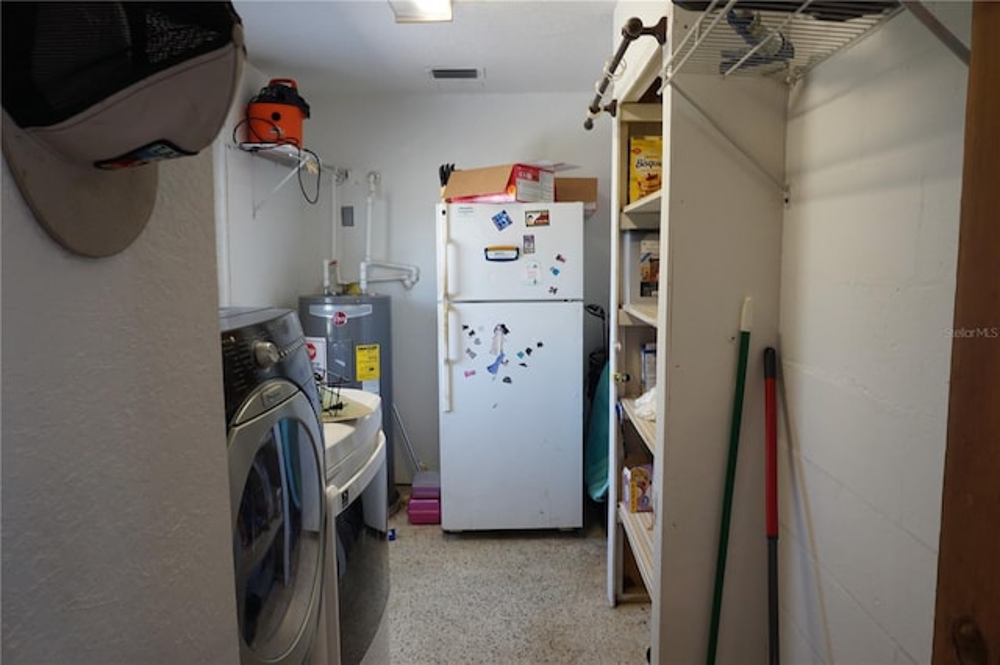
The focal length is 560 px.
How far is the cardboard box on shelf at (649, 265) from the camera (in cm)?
213.3
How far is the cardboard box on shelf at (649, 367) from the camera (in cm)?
209.0
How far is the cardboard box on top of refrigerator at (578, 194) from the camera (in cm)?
293.0
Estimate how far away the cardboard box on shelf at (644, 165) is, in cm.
198.7
